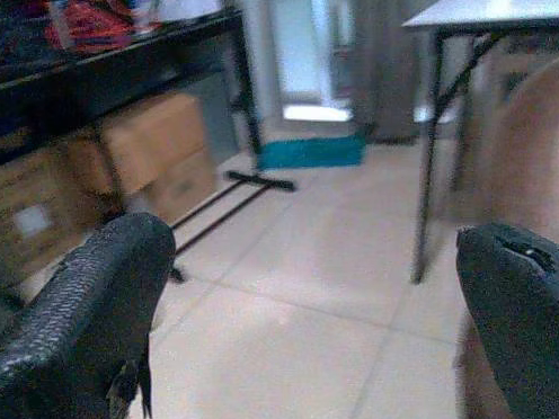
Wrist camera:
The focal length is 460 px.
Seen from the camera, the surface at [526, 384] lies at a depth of 76 millimetres.
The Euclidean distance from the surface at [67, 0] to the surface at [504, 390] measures 1414 millimetres.
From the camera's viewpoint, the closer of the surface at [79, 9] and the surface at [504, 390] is the surface at [504, 390].
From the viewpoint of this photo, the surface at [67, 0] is 1217 millimetres away.
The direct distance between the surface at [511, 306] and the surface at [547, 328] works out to 9 millimetres.
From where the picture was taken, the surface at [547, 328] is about 72 millimetres away.
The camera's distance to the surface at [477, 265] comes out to 92 millimetres.
